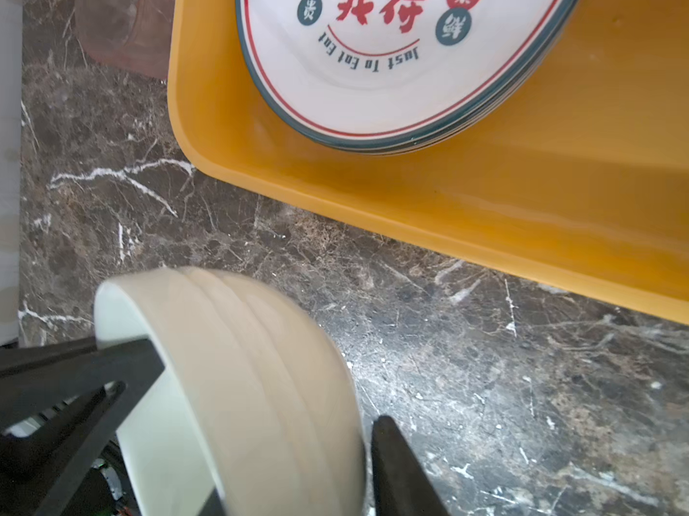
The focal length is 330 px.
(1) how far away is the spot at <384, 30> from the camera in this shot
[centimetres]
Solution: Roughly 19.3 cm.
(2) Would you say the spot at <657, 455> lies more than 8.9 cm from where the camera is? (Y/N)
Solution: Y.
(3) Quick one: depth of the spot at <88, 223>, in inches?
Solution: Looks like 14.6 in.
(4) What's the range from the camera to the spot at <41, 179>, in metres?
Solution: About 0.400 m.
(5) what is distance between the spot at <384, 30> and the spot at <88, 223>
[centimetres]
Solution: Roughly 38.6 cm in a straight line.
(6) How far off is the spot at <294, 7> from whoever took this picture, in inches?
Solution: Depth: 8.4 in.
